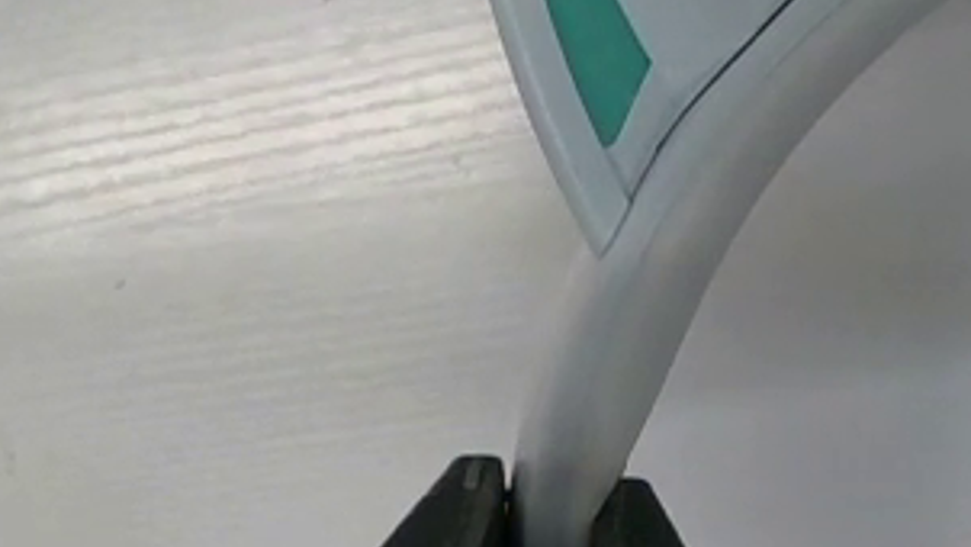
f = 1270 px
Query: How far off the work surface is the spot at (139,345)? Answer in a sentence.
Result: The spot at (139,345) is 0.000 m above the work surface.
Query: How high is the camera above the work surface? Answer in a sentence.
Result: The camera is 0.323 m above the work surface.
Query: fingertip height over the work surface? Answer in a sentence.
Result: To bring its tips level with the work surface, the hand must descend 0.179 m.
